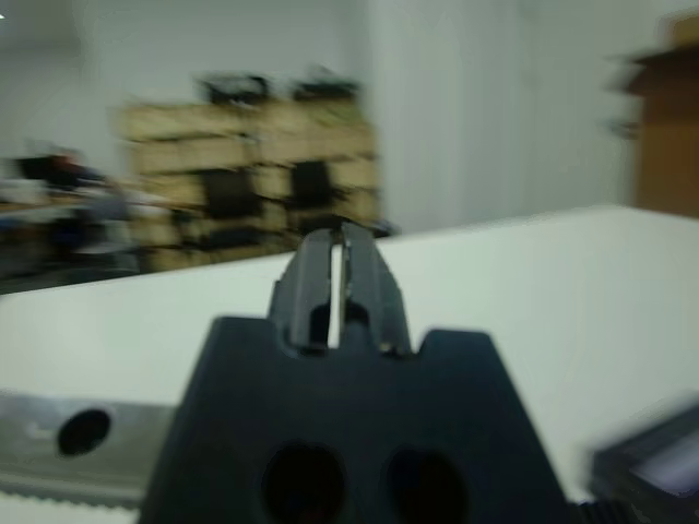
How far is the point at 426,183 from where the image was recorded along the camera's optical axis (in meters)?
2.767

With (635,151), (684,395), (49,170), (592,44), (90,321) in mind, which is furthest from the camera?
(49,170)

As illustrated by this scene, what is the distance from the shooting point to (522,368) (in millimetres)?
281

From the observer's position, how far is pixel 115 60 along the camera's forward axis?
2.442 m

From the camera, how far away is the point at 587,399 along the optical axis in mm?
242

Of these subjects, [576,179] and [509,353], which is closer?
[509,353]

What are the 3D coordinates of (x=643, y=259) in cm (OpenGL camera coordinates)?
(46.0, 0.7, -46.8)

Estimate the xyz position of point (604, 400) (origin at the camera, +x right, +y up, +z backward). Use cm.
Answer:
(20.5, -10.3, -24.0)

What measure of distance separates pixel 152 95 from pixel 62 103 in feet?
2.257

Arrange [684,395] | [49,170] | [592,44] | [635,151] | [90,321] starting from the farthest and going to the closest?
[49,170], [592,44], [635,151], [90,321], [684,395]

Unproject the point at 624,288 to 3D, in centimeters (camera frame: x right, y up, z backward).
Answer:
(36.0, -3.0, -39.3)

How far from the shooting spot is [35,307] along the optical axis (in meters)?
0.500

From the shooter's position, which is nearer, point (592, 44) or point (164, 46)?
point (592, 44)

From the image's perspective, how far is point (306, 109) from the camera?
2542 mm

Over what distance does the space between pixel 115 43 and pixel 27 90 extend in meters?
0.781

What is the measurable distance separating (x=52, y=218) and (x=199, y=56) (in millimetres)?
1759

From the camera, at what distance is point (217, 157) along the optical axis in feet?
8.201

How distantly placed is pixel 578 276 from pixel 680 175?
981 mm

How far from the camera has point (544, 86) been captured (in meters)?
2.240

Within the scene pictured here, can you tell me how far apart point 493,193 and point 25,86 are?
3.894m

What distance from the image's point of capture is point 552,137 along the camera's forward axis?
2.267 metres

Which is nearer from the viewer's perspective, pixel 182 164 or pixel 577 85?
pixel 577 85

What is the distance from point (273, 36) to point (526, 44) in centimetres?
192.0
